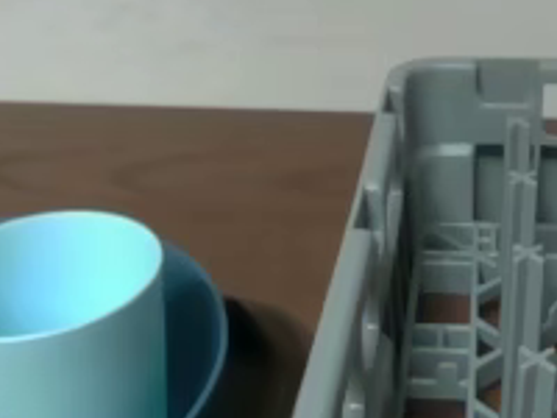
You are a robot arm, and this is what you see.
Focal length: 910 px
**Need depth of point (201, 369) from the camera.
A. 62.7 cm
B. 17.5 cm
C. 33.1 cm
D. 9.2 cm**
C

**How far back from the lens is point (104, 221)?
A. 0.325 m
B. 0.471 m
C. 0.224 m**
A

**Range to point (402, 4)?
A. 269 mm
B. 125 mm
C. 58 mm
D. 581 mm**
D

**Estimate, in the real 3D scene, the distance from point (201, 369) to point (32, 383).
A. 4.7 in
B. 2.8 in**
B

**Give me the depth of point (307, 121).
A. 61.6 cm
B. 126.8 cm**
A

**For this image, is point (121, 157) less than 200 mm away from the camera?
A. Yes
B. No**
B

